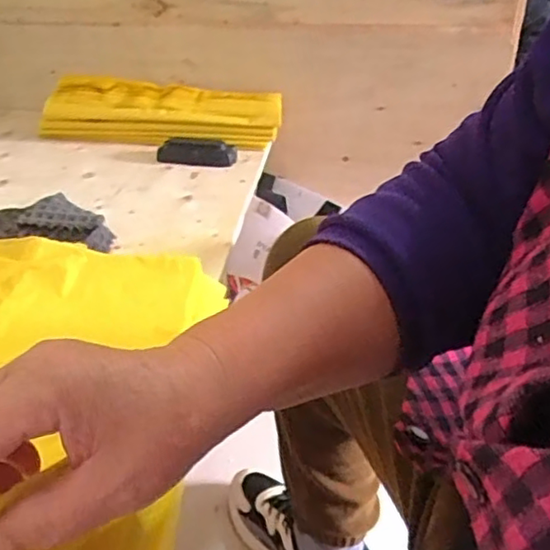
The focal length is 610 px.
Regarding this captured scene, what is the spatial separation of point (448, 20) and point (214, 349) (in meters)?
0.871

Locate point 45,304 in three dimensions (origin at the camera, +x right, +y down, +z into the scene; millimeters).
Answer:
(-177, 23, 453)

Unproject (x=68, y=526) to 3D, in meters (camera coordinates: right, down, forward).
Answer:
(-0.075, 0.090, 0.214)

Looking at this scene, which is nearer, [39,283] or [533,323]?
[533,323]

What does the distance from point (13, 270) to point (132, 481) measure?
12.37 inches

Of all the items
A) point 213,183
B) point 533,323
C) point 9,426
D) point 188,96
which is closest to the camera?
point 9,426

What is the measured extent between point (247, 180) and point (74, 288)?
38.0 centimetres

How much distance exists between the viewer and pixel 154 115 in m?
0.918

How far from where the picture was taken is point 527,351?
242 millimetres

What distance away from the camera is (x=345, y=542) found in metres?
0.669

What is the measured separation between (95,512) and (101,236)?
0.441 meters

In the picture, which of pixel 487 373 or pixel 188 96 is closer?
pixel 487 373

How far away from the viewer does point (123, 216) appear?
2.282 feet

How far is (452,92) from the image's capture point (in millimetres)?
1016

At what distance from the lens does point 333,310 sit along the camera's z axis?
293 mm

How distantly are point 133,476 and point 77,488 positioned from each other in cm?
2.0

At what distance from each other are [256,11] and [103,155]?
34.2 centimetres

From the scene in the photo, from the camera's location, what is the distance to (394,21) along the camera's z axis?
97.8cm

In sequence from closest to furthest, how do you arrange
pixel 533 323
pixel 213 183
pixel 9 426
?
pixel 9 426 < pixel 533 323 < pixel 213 183

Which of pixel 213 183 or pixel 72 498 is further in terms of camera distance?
pixel 213 183

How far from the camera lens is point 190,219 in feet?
2.275

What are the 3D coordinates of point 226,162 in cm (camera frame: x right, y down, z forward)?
(-7.1, -15.9, 85.2)

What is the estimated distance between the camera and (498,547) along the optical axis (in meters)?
0.207
